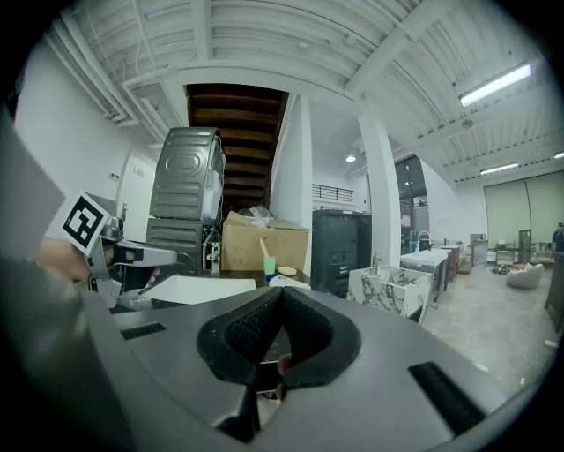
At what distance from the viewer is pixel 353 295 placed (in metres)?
0.856

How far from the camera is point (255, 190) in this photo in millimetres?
2697

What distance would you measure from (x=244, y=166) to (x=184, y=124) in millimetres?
1222

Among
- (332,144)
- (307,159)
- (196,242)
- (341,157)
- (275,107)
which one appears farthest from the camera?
(341,157)

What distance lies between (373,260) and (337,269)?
38.5 centimetres

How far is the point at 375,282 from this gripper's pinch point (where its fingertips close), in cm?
88.8

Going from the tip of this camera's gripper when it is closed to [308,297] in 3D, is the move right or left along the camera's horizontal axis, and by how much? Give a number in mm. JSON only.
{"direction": "right", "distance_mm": 26}

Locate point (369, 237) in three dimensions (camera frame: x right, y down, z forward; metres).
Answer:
(1.081, 0.190, 1.492)

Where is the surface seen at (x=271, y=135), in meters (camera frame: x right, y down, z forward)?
(-0.175, -1.339, 1.857)

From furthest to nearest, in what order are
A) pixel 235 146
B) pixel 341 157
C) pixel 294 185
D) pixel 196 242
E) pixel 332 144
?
pixel 341 157 > pixel 332 144 > pixel 235 146 > pixel 294 185 > pixel 196 242

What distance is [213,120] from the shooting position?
4.908 ft

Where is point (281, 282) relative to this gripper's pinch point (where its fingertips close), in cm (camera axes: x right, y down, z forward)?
(0.1, 17.7, 37.7)

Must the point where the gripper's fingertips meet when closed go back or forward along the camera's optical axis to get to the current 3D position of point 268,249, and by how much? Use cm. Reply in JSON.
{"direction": "forward", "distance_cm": 68.7}

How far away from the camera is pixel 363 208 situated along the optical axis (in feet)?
16.474

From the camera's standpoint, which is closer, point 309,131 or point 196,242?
point 196,242

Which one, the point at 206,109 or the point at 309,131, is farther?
the point at 206,109

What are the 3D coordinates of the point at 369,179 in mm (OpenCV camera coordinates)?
(998, -487, 1345)

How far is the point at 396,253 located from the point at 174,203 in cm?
207.5

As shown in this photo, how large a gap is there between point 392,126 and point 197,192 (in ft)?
9.321

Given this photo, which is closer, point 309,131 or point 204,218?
point 204,218

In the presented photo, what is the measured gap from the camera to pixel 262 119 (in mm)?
1593

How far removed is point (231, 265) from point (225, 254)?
75 millimetres

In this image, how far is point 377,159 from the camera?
122.2cm

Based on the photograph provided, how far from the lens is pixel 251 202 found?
2.863 metres

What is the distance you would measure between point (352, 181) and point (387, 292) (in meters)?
5.304

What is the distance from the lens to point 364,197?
17.717 feet

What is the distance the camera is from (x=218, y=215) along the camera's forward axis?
128.2 centimetres
